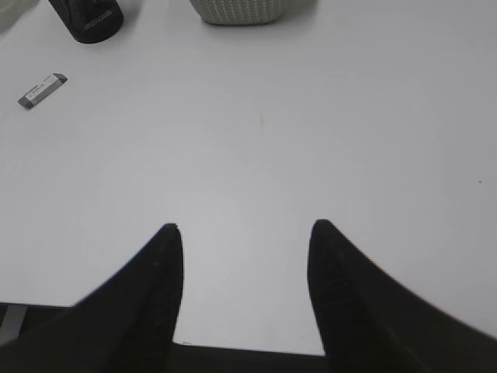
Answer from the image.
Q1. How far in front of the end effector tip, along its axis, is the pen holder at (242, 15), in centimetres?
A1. 42.7 centimetres.

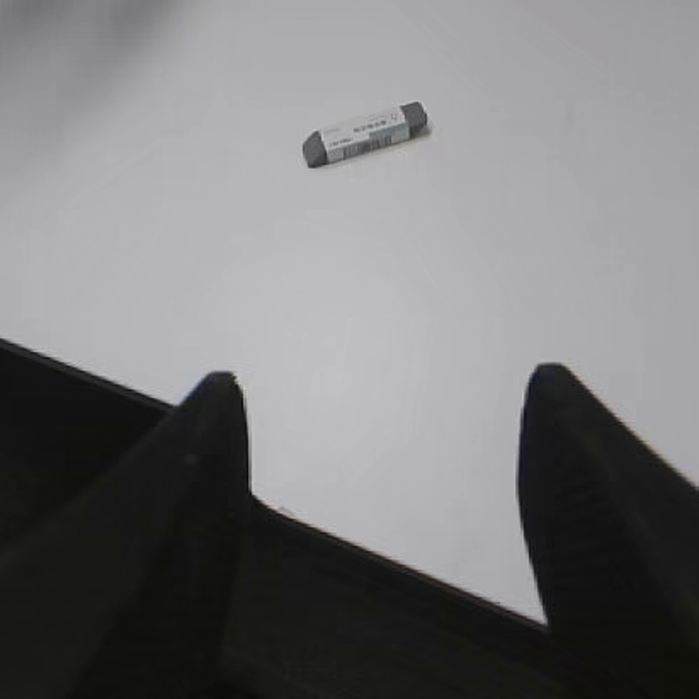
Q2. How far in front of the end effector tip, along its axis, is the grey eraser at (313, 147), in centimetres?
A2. 30.4 centimetres.

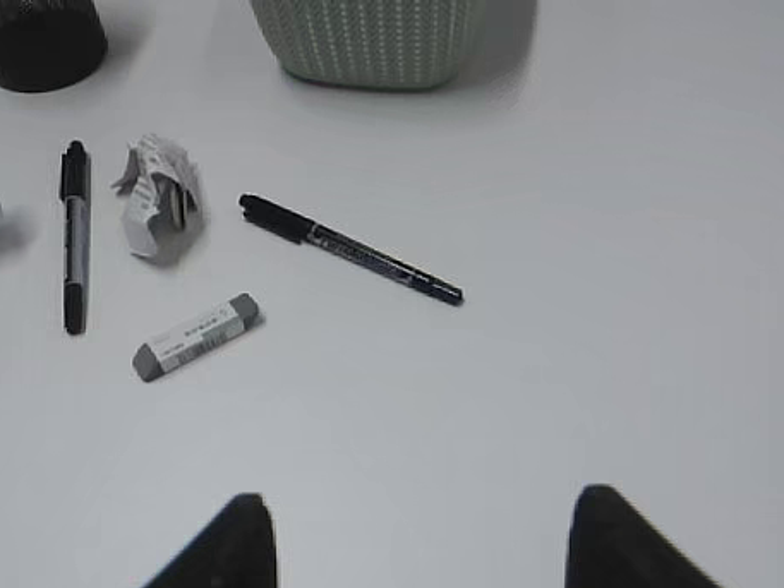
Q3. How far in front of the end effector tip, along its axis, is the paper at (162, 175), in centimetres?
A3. 33.5 centimetres.

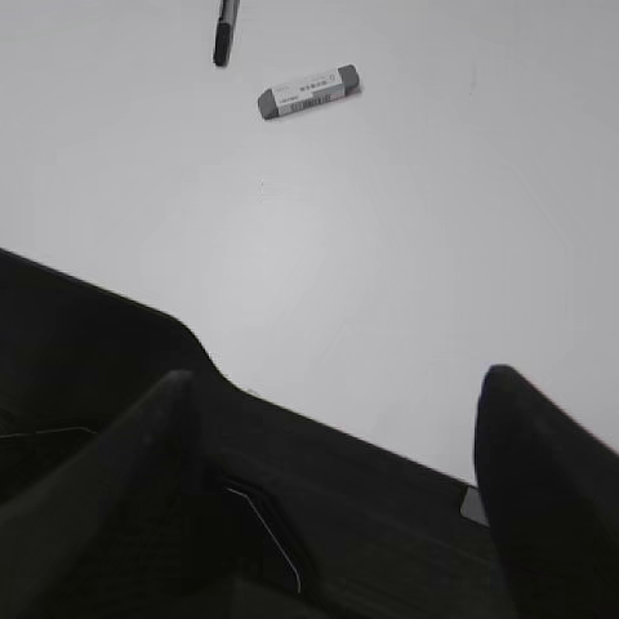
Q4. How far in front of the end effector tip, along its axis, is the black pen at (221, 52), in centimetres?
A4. 33.4 centimetres.

